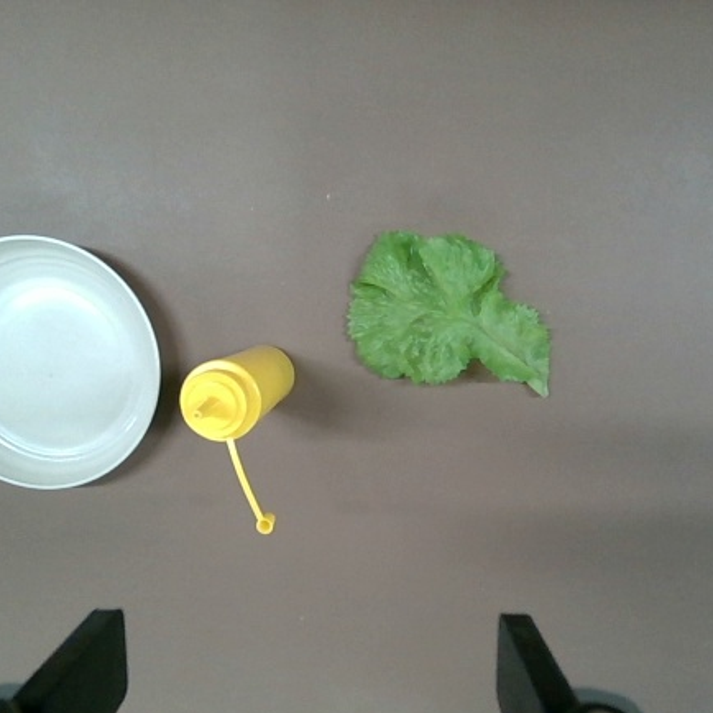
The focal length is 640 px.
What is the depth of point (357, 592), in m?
0.530
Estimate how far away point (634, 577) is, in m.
0.512
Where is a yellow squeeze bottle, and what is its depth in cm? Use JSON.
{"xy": [229, 393], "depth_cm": 35.5}
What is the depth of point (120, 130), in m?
0.480
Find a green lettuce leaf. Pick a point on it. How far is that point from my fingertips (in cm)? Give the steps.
Where the fingertips would meet: pixel (317, 628), depth: about 16.4 cm
Green lettuce leaf: pixel (429, 311), depth: about 47.7 cm
Forward = object depth - fingertip depth = 47.7 - 16.4 = 31.3 cm
Right of the fingertips: about 6.4 cm
Down from the fingertips: about -12.4 cm
Straight-line distance = sqrt(forward^2 + right^2 + down^2) = sqrt(31.3^2 + 6.4^2 + (-12.4)^2) = 34.3 cm
